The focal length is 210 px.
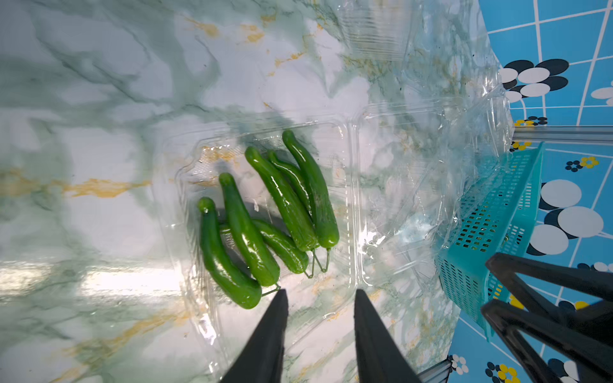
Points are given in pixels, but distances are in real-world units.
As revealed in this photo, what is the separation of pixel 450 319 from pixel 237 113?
2.429 ft

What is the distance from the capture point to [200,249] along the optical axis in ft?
0.57

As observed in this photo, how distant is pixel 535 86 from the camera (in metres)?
0.53

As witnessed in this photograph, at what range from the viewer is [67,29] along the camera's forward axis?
0.376 feet

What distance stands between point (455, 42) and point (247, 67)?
0.38 m

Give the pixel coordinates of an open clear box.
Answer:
(335, 145)

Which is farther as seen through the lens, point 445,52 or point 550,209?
point 550,209

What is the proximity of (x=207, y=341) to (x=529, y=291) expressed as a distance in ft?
0.83

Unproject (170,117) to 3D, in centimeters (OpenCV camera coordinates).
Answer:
(-10.1, -4.0, 14.7)

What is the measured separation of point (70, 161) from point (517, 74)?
77.2 cm

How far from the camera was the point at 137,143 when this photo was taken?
13.9 centimetres

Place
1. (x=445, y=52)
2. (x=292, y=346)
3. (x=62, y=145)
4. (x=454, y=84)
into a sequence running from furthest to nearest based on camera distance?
(x=454, y=84) → (x=445, y=52) → (x=292, y=346) → (x=62, y=145)

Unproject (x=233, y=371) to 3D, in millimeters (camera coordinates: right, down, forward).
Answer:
(-22, 48, 57)

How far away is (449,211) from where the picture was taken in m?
0.46

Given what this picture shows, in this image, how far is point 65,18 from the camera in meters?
0.11

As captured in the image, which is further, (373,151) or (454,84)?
(454,84)

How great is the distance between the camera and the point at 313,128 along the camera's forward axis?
0.720ft

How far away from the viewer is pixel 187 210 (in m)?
0.16
